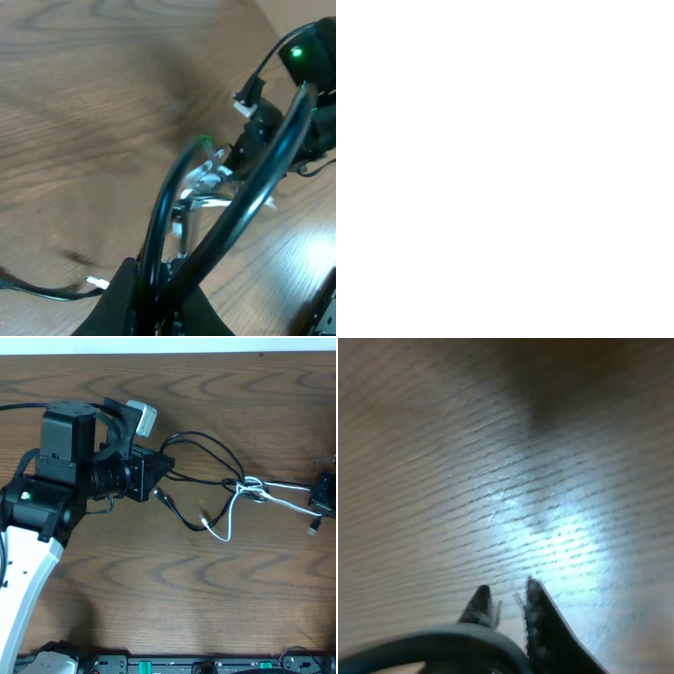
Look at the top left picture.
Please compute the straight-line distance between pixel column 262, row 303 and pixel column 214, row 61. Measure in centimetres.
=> 48 cm
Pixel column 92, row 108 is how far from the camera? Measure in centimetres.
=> 45 cm
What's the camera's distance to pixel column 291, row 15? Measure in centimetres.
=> 83 cm
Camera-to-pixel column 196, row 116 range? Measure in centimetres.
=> 56 cm
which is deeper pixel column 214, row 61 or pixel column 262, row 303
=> Pixel column 214, row 61
